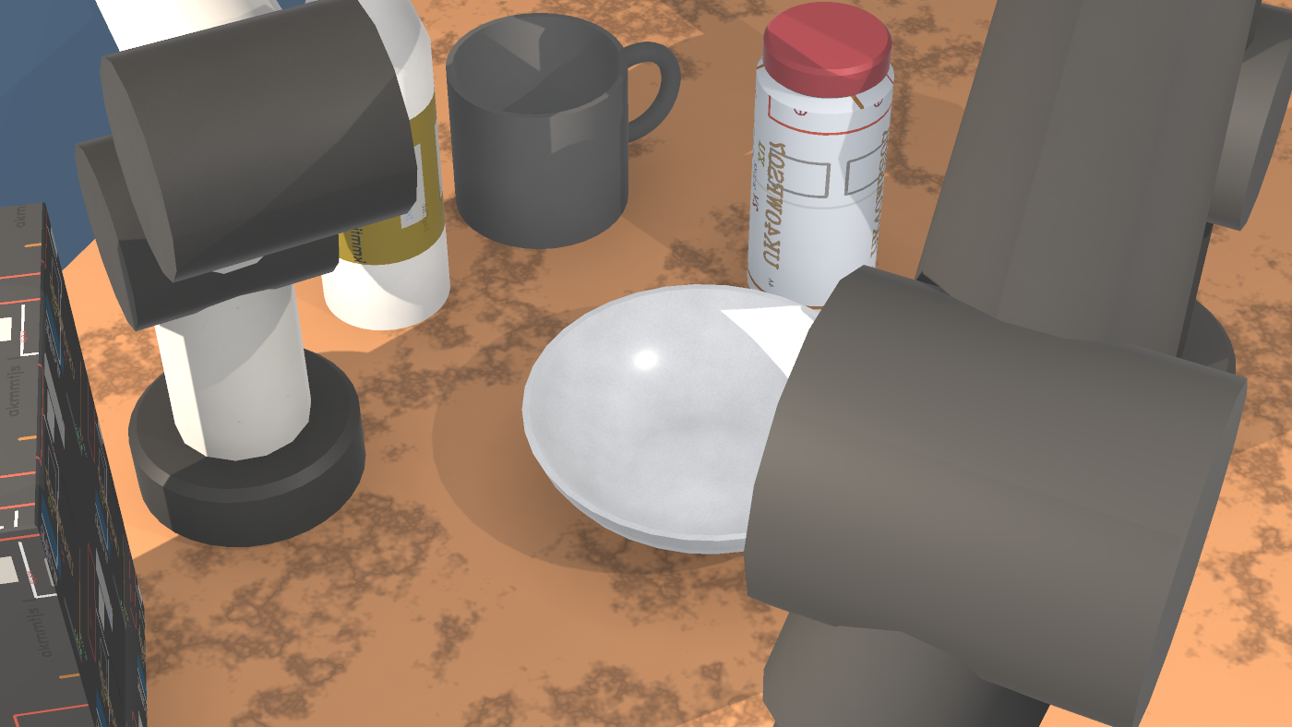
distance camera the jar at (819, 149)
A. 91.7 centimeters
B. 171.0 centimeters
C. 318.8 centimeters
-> A
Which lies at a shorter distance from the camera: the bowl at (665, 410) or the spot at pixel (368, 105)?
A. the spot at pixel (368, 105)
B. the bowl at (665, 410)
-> A
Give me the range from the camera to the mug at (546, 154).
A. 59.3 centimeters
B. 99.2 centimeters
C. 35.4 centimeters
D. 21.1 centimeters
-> B
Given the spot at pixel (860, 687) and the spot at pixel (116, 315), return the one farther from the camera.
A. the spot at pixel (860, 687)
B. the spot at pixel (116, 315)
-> B
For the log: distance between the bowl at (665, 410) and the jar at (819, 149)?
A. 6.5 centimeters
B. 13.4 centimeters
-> B
